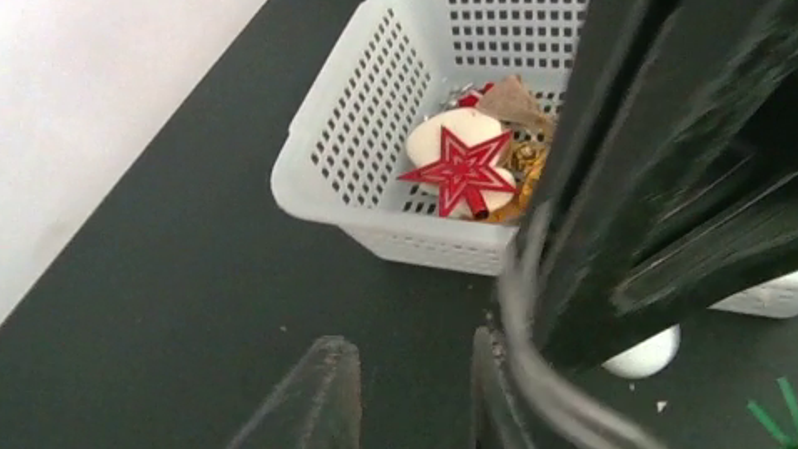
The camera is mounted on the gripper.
tool tip to the red star at pixel column 466, row 171 along axis: 346mm
the red star at pixel column 466, row 171 lateral displacement: 31mm right
